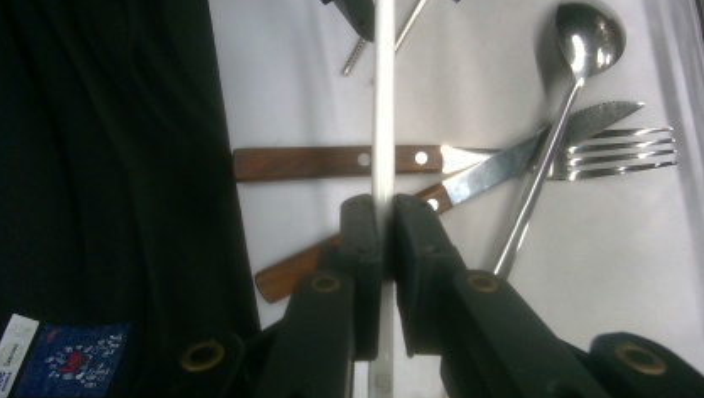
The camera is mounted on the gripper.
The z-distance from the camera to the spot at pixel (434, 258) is 7.1 cm.
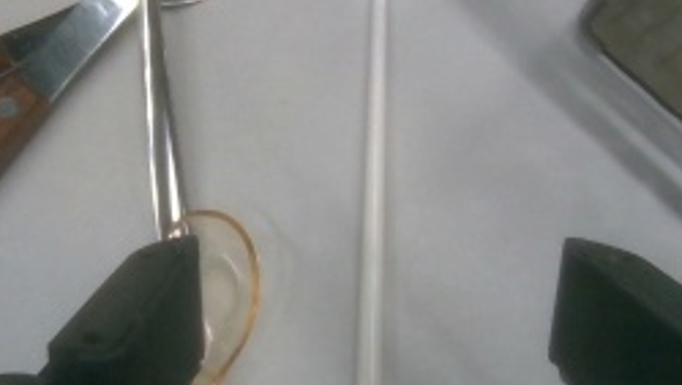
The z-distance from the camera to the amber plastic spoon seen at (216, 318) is 15.8 cm.
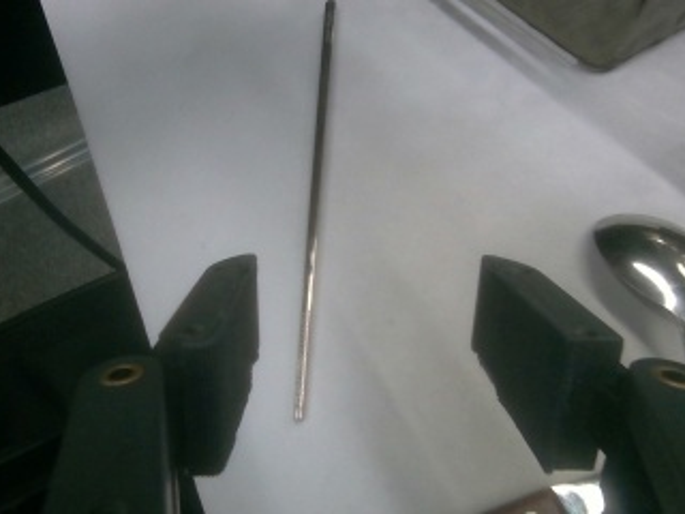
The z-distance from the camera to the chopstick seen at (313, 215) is 20.7 cm.
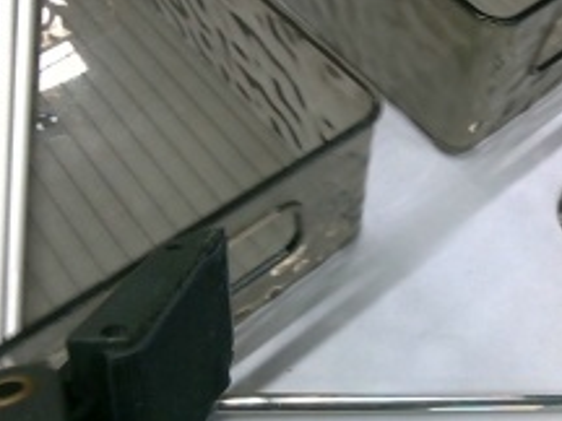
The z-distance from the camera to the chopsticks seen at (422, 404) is 19.0 cm.
